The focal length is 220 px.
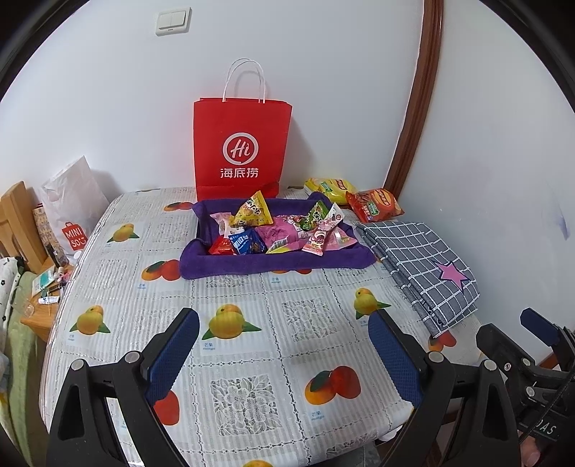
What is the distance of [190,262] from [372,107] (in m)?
0.70

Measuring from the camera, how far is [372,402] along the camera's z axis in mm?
234

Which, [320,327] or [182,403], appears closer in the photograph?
[182,403]

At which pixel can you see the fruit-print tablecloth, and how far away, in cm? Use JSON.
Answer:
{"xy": [252, 323], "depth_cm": 31.7}

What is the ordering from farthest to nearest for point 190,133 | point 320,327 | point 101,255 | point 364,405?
point 190,133
point 101,255
point 320,327
point 364,405

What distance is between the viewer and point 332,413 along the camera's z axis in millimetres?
222

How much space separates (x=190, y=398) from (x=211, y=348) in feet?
0.26

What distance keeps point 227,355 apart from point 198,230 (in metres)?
0.25

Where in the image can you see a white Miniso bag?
(72, 216)

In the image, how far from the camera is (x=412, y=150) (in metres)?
0.66

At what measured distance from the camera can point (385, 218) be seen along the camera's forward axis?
61.5cm

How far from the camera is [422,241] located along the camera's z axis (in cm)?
53.4

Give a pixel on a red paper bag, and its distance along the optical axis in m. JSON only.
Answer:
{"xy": [243, 144], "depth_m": 0.470}

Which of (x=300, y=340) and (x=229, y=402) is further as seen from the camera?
(x=300, y=340)

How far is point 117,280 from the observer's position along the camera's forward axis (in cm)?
32.4

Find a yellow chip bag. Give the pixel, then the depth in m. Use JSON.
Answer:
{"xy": [329, 189], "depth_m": 0.618}

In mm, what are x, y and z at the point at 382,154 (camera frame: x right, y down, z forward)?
(364, -353, 706)

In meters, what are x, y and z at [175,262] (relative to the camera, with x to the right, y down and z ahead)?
(-0.204, 0.024, 0.380)

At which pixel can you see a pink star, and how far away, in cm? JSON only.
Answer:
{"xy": [454, 275], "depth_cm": 42.6}

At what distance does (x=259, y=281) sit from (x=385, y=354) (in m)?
0.31

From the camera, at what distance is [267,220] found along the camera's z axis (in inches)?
17.84

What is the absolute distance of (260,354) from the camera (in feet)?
0.91

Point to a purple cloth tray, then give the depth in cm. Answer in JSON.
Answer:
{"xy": [252, 264], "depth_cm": 38.1}
